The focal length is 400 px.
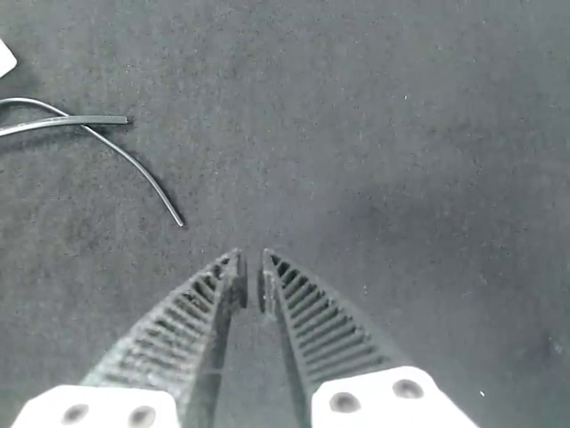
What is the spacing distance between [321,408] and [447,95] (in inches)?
7.67

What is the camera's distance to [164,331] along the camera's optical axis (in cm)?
9.3

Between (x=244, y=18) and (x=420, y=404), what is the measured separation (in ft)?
0.692

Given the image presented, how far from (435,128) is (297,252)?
3.93 inches

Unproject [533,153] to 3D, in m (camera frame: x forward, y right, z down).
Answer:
(0.217, 0.135, -0.029)

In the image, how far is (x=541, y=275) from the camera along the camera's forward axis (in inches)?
8.25

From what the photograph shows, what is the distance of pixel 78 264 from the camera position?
0.208 meters

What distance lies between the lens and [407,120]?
21.9 centimetres

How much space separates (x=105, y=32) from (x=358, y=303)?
199 millimetres

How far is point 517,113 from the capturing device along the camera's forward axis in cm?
21.9

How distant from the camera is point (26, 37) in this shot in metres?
0.222

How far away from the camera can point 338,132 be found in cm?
21.7

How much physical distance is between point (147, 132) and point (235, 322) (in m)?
0.110

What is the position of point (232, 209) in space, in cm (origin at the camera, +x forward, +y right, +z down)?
(21.2, -2.5, 0.0)

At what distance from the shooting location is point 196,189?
8.39 inches

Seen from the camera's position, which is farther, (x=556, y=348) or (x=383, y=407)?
(x=556, y=348)

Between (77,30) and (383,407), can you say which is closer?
(383,407)

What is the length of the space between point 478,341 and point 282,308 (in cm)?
14.8

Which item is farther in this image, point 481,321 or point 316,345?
point 481,321

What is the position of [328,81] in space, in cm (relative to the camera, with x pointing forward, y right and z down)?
(22.1, 2.6, -6.9)

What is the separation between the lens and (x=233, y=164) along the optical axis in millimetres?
215
